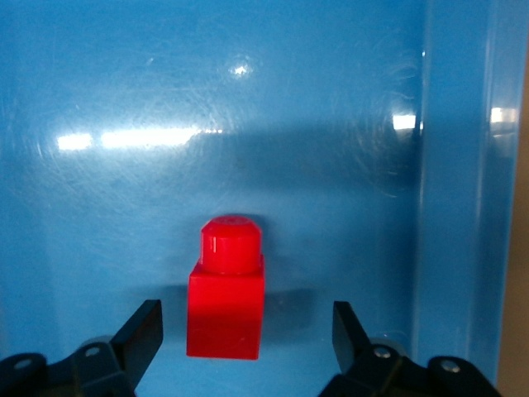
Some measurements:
How far is the red block displaced sideways from the gripper fingers (cm)? Just the number. Positive means right. -0.5
Give the two-axis move, ignoring depth, that centers the gripper on the blue tray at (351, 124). Report lengths in cm. Just the number. Count right and down as positive. [+5.0, -9.9]
Operator here: in the gripper camera, should I jog up or down to aim at the red block? up
Estimate depth: the red block. Report lengths in cm. Just the number. 12.5
